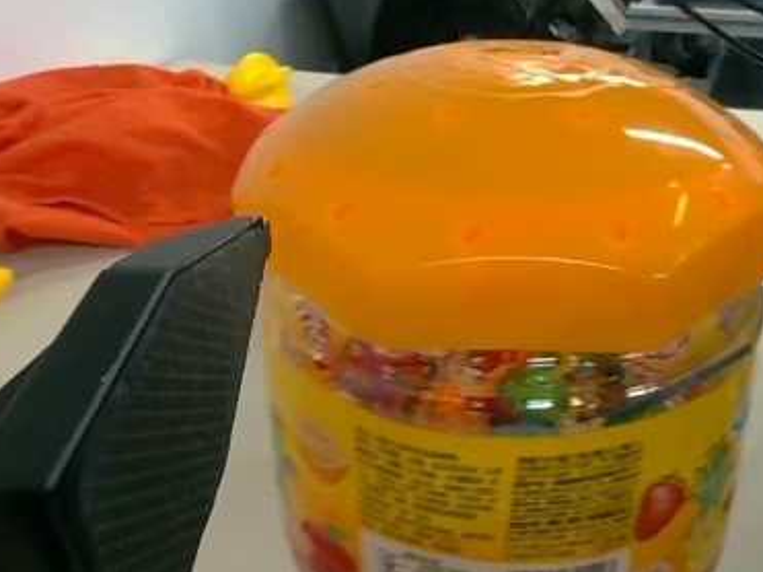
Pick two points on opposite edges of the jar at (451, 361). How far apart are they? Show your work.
Real size ~ 10.6 cm
Endpoints: (268, 361), (751, 361)
Size in the image = 751 - 268 = 483 px
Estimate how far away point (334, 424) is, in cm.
17.0
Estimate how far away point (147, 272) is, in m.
0.074
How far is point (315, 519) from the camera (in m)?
0.188
